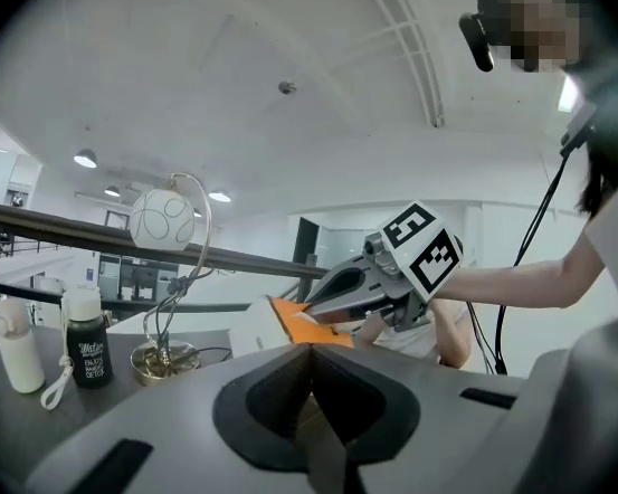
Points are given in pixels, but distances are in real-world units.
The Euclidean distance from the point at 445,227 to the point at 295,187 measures 12 ft.
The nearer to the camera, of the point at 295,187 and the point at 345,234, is the point at 295,187.
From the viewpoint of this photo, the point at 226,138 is 10 ft away.
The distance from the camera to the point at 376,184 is 8 ft.
